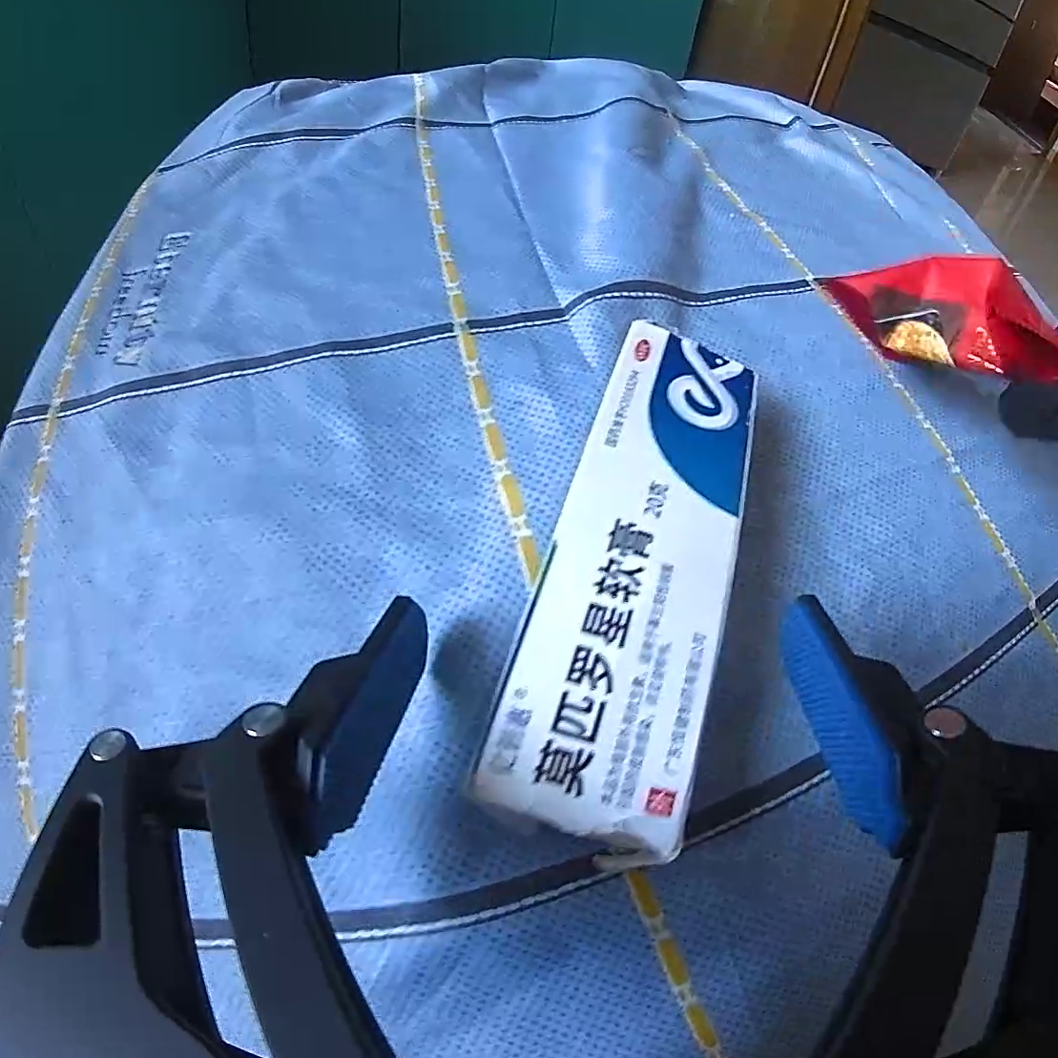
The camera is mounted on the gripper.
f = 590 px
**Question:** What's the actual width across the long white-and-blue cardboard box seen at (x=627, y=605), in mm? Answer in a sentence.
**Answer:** The width of the long white-and-blue cardboard box seen at (x=627, y=605) is 41 mm.

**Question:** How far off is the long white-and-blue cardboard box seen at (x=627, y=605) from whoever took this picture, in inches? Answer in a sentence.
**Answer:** The distance from the camera to the long white-and-blue cardboard box seen at (x=627, y=605) is 4.7 in.

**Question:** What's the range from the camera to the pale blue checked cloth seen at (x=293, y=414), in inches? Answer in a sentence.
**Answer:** Measured from the camera, the pale blue checked cloth seen at (x=293, y=414) is 6.3 in away.

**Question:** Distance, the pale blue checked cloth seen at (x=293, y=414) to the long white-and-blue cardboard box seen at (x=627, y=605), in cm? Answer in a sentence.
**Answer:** The segment joining the pale blue checked cloth seen at (x=293, y=414) and the long white-and-blue cardboard box seen at (x=627, y=605) has a length of 11.4 cm.

